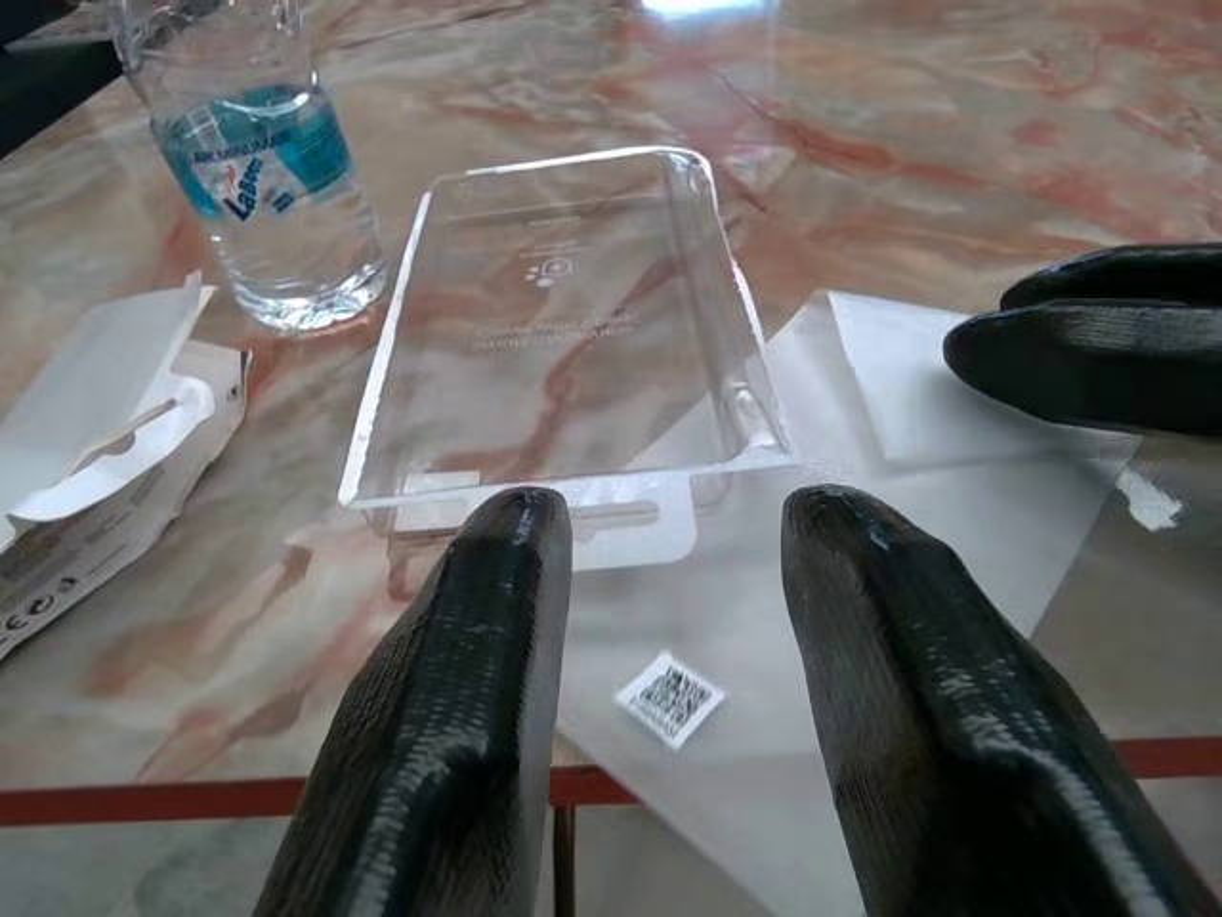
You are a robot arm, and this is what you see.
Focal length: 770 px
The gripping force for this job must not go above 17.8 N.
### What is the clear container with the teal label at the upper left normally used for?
Holding drinking water

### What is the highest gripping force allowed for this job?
The highest gripping force allowed is 17.8 N.

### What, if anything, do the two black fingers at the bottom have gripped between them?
Nothing

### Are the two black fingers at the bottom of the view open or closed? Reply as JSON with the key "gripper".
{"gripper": "open"}

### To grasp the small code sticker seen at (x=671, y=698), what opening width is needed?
1.5 cm

